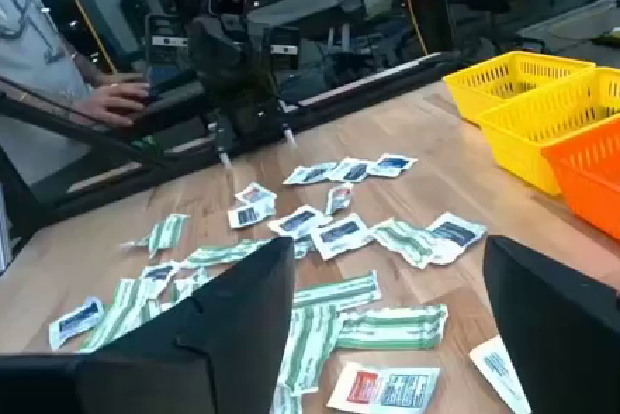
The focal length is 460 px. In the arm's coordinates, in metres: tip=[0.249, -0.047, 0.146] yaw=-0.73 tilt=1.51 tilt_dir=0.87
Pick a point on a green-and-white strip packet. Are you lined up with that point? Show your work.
Green-and-white strip packet: pixel (390, 328)
Going straight down, the gripper lands: below the picture
Gap right in the picture ≈ -0.038 m
Gap up in the picture ≈ 0.152 m
Picture right, in the arm's axes = (cos(yaw), sin(yaw)) = (cos(-0.73), sin(-0.73)) = (0.745, -0.667)
Picture up, in the arm's axes = (-sin(yaw), cos(yaw)) = (0.667, 0.745)
Move = gap right × picture right + gap up × picture up = -0.038 × (0.745, -0.667) + 0.152 × (0.667, 0.745) = (0.073, 0.139) m
New position = tip + move = (0.249, -0.047) + (0.073, 0.139) = (0.322, 0.092) m
Distance to move = √(0.073² + 0.139²) = 0.157 m
Lined up (within 0.02 m)? 0.157 ≥ 0.02, so no
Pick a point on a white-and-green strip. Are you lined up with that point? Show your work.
White-and-green strip: pixel (349, 293)
Going straight down, the gripper lands: below the picture
Gap right in the picture ≈ -0.067 m
Gap up in the picture ≈ 0.196 m
Picture right, in the arm's axes = (cos(yaw), sin(yaw)) = (cos(-0.73), sin(-0.73)) = (0.745, -0.667)
Picture up, in the arm's axes = (-sin(yaw), cos(yaw)) = (0.667, 0.745)
Move = gap right × picture right + gap up × picture up = -0.067 × (0.745, -0.667) + 0.196 × (0.667, 0.745) = (0.081, 0.191) m
New position = tip + move = (0.249, -0.047) + (0.081, 0.191) = (0.330, 0.144) m
Distance to move = √(0.081² + 0.191²) = 0.207 m
Lined up (within 0.02 m)? 0.207 ≥ 0.02, so no
